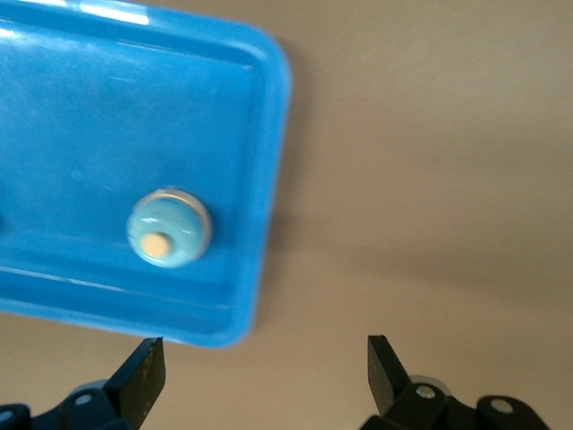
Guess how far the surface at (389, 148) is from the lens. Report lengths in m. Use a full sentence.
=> The z-distance from the camera to the surface at (389, 148) is 0.273m.
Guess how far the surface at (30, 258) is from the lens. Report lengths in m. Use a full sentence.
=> The z-distance from the camera to the surface at (30, 258) is 0.323m.
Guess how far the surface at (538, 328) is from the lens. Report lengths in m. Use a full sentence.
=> The z-distance from the camera to the surface at (538, 328) is 0.323m.
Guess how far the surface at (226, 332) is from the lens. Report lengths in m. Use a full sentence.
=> The z-distance from the camera to the surface at (226, 332) is 0.305m.
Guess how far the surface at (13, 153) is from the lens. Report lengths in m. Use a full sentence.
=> The z-distance from the camera to the surface at (13, 153) is 0.288m.
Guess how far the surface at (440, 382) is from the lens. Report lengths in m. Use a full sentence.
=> The z-distance from the camera to the surface at (440, 382) is 0.351m.
